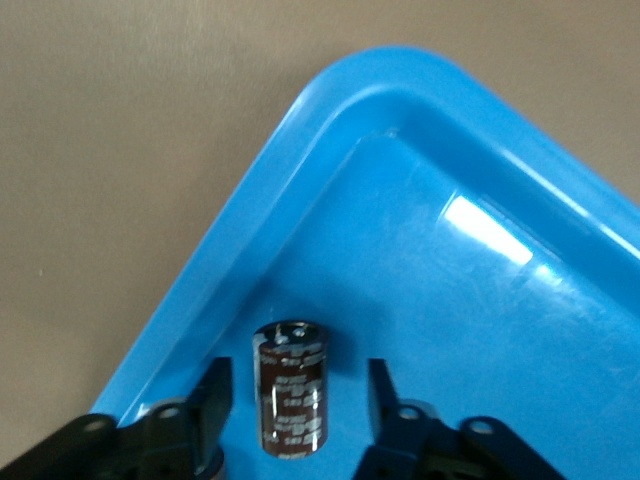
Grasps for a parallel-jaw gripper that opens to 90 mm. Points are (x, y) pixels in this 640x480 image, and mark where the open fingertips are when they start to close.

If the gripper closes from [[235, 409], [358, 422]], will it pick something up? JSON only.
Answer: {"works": true}

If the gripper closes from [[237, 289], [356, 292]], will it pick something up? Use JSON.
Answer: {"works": false, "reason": "slips"}

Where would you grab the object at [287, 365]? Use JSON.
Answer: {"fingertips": [[241, 371], [355, 375]]}

